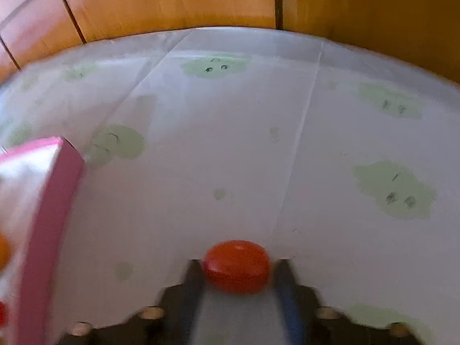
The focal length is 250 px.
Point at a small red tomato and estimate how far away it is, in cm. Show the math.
Pixel: (236, 265)
Edges: (203, 266), (269, 266)
Apparent size = 269 - 203 = 66 px
Actual size ~ 3.1 cm
Distance = focal length * actual size / apparent size = 250 * 3.1 / 66 = 11.7 cm
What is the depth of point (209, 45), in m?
0.238
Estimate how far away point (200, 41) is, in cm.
24.6
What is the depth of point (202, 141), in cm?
16.7
